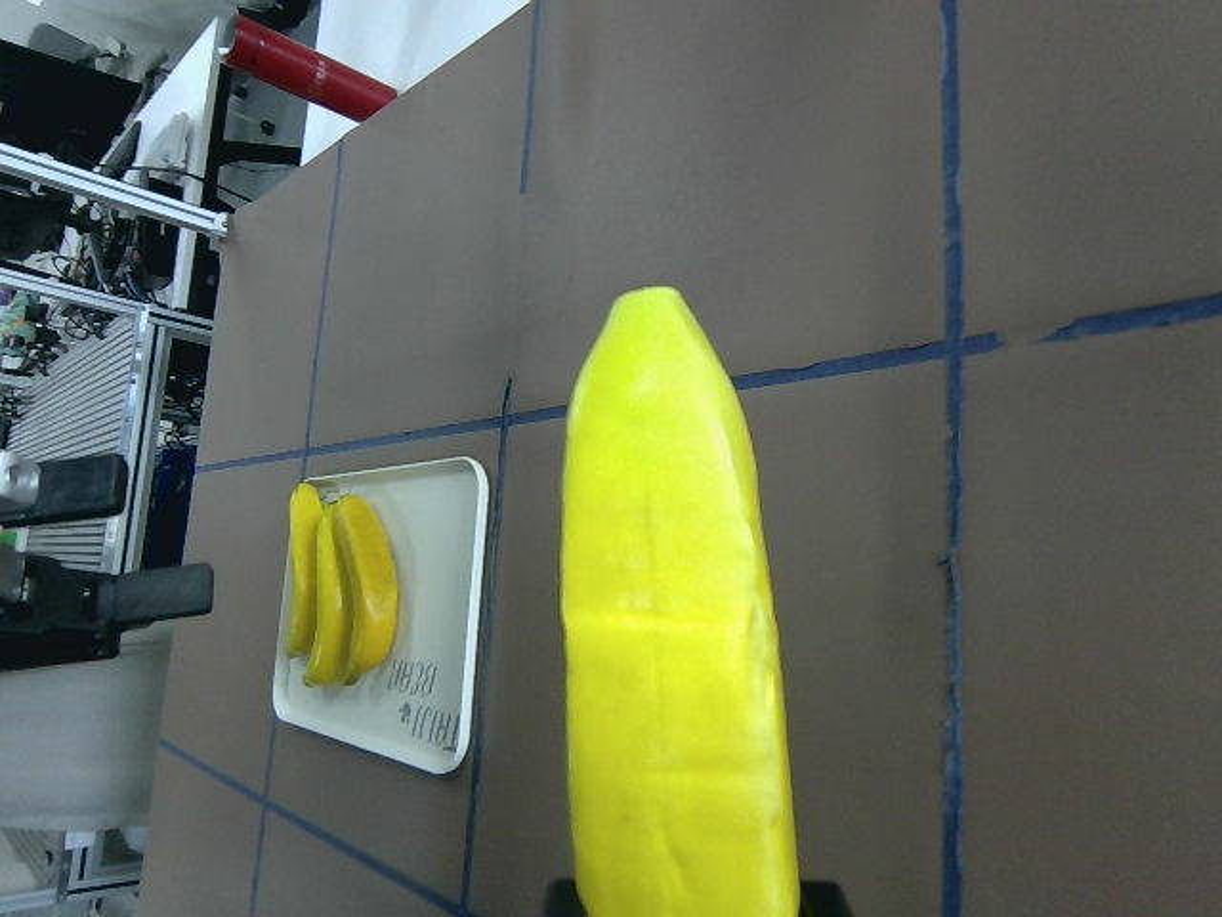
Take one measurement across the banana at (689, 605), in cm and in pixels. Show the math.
Physical size ≈ 3.4 cm
Edges: (565, 616), (770, 598)
Size in the image = √((770 - 565)² + (616 - 598)²) = 206 px
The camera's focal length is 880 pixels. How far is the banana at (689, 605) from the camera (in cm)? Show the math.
Depth = focal length × physical size / size in the image = 880 × 3.4 / 206 = 14.5 cm
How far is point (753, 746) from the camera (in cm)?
13.3
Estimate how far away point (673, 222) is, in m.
0.64
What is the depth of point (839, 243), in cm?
52.7
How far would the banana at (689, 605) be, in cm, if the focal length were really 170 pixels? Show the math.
Depth = focal length × physical size / size in the image = 170 × 3.4 / 206 = 2.8 cm
